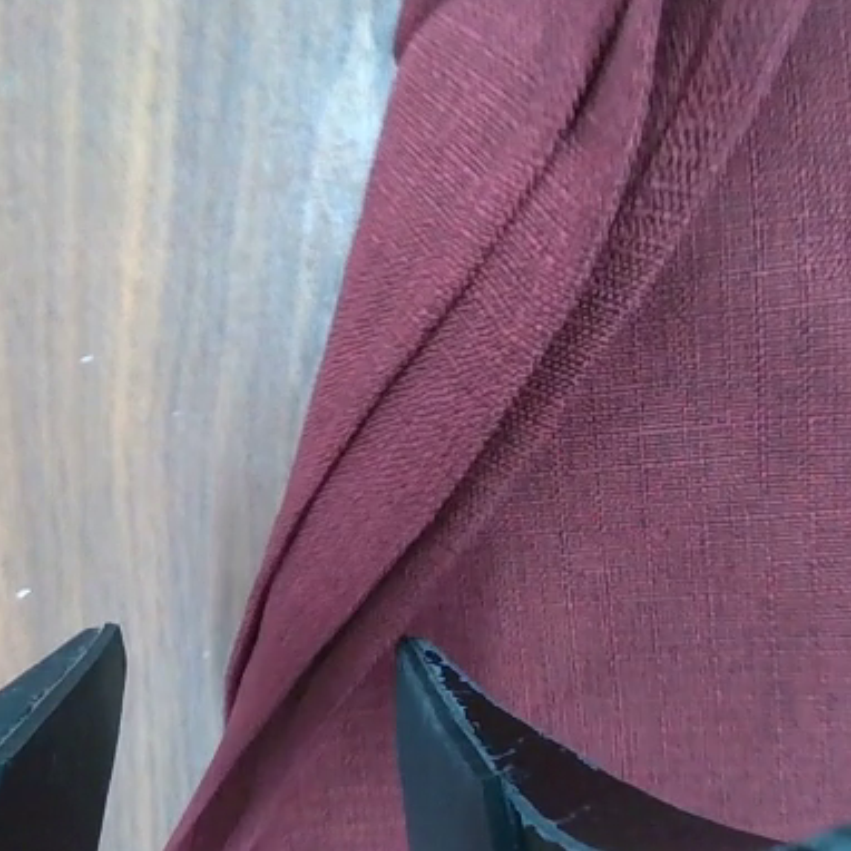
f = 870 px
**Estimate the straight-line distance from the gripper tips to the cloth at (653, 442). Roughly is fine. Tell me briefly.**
81 millimeters.

